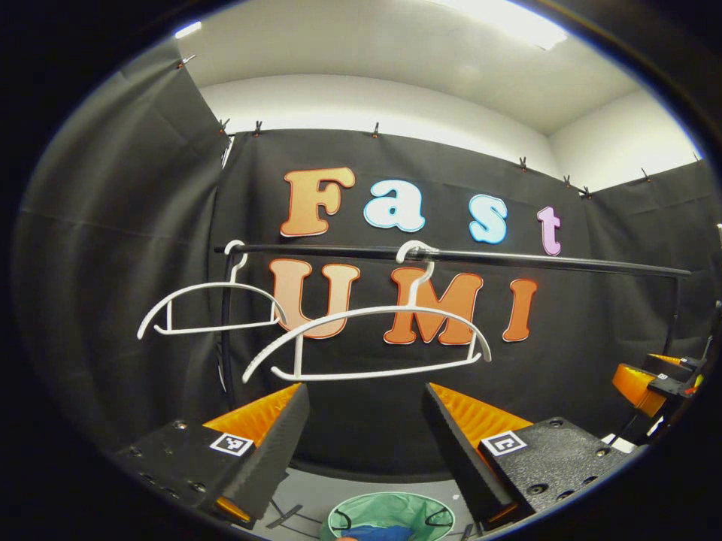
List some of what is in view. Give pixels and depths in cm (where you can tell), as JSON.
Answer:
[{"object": "green laundry hamper", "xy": [391, 515]}, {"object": "black rail", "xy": [527, 259], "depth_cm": 21.9}]

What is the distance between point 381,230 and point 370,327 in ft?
1.21

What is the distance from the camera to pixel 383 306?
77.8 cm

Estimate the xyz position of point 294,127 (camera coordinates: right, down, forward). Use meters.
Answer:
(-0.306, -0.735, 0.877)

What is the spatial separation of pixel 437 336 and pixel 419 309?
22.82 inches

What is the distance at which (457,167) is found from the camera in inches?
32.29

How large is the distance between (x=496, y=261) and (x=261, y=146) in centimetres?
100.6

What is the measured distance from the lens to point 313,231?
0.79 meters

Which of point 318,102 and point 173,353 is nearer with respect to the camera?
point 173,353

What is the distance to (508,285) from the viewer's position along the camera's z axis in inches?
30.24

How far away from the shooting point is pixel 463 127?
967 mm

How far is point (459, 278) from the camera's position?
30.33 inches

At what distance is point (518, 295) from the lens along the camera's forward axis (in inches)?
29.89

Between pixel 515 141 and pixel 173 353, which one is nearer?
pixel 173 353

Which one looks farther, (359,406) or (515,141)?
(515,141)

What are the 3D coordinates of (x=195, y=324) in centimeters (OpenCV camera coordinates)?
(-63.2, 23.3, 73.9)

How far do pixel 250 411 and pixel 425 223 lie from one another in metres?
0.80

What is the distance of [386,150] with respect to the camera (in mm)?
833
